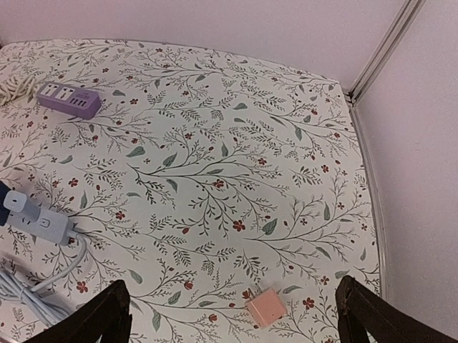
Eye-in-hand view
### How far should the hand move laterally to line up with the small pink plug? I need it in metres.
right 0.047 meters

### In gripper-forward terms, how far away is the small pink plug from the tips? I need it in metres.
around 0.116 meters

